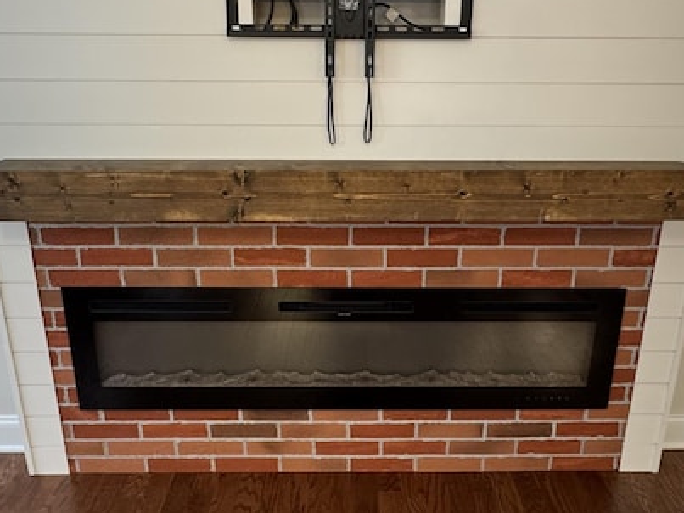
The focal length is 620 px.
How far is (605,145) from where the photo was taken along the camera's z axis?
176 cm

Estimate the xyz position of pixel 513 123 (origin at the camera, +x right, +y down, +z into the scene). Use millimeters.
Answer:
(485, -377, 1747)

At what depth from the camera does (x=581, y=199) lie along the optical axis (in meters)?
1.70

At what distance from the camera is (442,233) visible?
1848mm

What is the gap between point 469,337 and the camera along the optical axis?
1970 millimetres

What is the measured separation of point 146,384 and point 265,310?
471 mm

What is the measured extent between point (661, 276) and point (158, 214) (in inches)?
59.2

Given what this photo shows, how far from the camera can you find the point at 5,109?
5.74ft

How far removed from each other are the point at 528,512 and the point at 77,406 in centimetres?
148

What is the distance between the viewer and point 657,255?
6.14 ft

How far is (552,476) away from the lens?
6.84 ft

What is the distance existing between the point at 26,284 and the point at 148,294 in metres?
0.36

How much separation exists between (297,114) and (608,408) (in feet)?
4.53

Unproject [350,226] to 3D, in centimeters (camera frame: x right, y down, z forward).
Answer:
(3, -9, 185)

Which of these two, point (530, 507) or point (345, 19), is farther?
point (530, 507)

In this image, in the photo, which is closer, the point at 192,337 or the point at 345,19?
the point at 345,19

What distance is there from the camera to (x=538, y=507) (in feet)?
6.43

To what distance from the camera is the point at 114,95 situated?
68.3 inches

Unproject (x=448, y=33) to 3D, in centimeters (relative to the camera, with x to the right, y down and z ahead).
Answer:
(29, -60, 165)

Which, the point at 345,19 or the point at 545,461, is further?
the point at 545,461

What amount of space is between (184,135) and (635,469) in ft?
6.01
